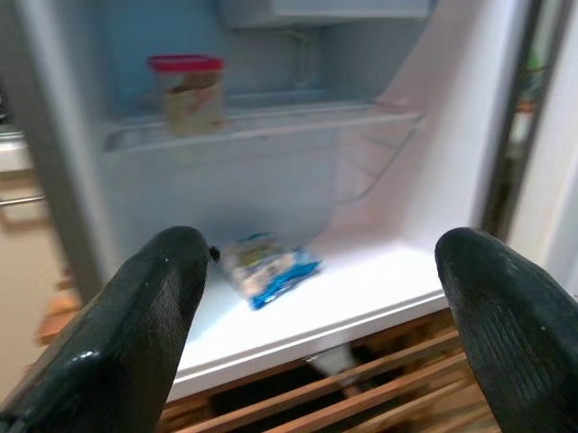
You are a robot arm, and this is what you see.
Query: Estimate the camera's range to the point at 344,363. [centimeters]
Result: 40.4
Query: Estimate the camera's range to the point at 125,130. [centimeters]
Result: 37.5
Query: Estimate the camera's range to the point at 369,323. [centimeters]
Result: 42.9
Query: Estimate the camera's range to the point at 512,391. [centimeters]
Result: 6.8
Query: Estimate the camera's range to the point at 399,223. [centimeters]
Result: 54.3
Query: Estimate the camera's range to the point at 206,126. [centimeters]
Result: 38.1
